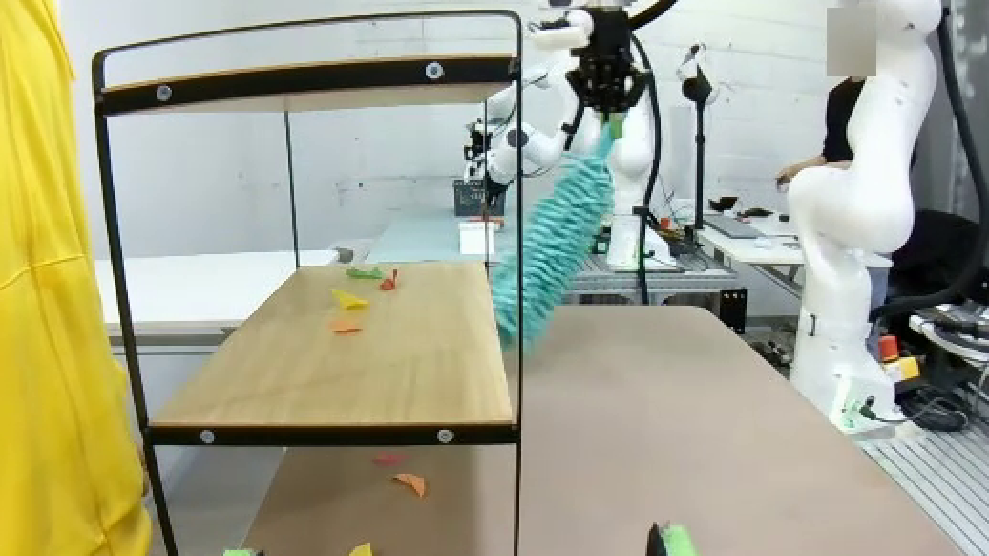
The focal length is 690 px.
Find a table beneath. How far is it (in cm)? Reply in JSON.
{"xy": [806, 535], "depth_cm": 48.0}
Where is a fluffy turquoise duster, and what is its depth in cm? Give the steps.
Pixel: (564, 226)
Edge pixels: (525, 218), (586, 254)
Size in pixels = sqrt((586 - 525)^2 + (254 - 218)^2) = 71 px
Physical size ≈ 8.8 cm
Distance = focal length * physical size / size in pixels = 690 * 8.8 / 71 = 85.5 cm
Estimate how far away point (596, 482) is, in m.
0.592
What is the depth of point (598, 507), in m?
0.553
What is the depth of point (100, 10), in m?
1.825
